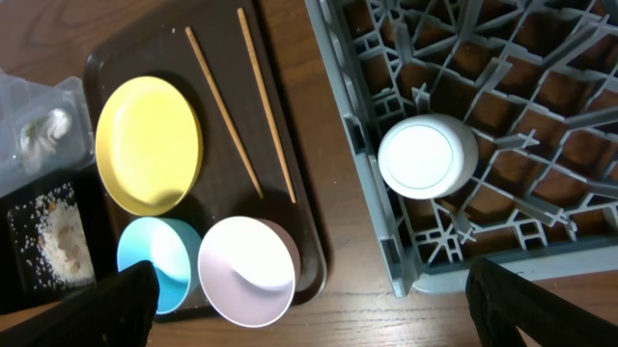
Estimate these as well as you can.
**Question:** What depth does the camera see the black tray seen at (149, 49) at, in cm? Round it. Leave out the unit.
**Answer:** 43

**Question:** Gripper needs to face the black tray seen at (149, 49). What's the shift across and up/down, in cm? Round it. Leave out the unit. Count right and up as positive.
**Answer:** [-22, +5]

**Question:** Can you tell me the distance from the gripper's fingers to the yellow plate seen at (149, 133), in cm? Round it. Leave out the unit.
**Answer:** 41

